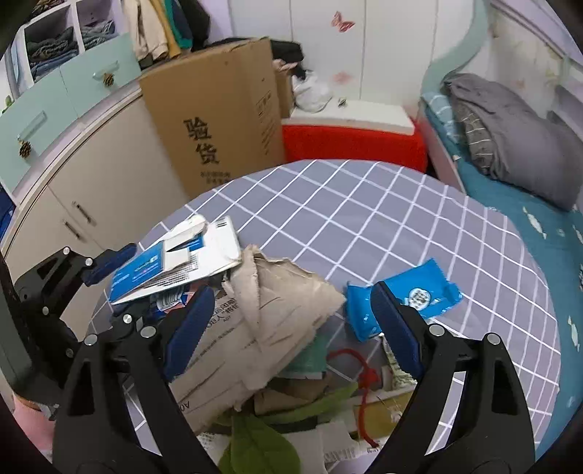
The distance between the lens and the spot at pixel [383, 356] is 0.138 meters.
From the viewpoint of this photo, the spot at pixel [165, 139] is 0.788 meters away.
The nearer to the camera, of the spot at pixel [313, 138] and the spot at pixel [243, 61], is the spot at pixel [243, 61].
